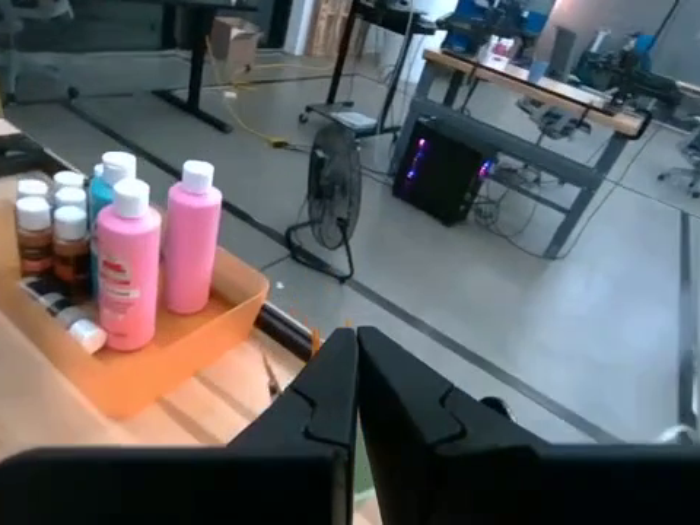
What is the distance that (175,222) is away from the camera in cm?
42.9

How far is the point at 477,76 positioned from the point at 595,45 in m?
1.731

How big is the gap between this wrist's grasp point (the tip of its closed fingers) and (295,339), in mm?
393

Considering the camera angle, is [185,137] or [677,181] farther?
[677,181]

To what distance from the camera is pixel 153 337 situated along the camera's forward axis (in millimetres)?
456

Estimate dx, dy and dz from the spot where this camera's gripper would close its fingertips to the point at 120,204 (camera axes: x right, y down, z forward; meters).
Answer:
(-0.183, -0.064, 0.247)

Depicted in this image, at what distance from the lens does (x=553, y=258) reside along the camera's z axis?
9.477 feet

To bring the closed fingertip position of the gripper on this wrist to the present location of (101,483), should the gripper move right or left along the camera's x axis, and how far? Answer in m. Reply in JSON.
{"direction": "left", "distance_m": 0.021}

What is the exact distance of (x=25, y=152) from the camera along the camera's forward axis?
2.073ft

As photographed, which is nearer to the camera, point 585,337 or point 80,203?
point 80,203

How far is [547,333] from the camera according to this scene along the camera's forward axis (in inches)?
87.18

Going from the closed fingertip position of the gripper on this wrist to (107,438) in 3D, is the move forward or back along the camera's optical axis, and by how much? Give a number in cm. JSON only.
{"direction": "forward", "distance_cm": 25.2}

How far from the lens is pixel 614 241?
3374 mm

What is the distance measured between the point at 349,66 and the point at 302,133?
5.567ft

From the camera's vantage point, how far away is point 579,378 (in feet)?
6.595

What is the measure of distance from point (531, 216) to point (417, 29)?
1460 mm

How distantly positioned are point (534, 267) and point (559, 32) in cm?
180.9

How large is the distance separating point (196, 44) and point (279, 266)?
1.803 metres

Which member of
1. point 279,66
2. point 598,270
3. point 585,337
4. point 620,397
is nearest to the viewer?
point 620,397

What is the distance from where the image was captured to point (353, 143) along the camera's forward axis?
6.572ft

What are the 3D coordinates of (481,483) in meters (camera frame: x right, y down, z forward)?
(0.012, 0.021, 0.046)

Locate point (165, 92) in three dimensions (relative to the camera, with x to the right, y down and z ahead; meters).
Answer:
(-1.340, -1.233, 3.322)

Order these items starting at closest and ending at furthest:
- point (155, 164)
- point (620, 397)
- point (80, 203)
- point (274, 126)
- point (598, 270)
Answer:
point (80, 203), point (620, 397), point (155, 164), point (598, 270), point (274, 126)

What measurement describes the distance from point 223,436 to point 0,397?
182 mm

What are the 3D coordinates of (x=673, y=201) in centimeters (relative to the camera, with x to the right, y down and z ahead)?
(298.5, -56.3, 456.5)

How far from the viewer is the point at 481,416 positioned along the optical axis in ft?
0.216

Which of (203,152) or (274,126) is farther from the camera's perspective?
(274,126)
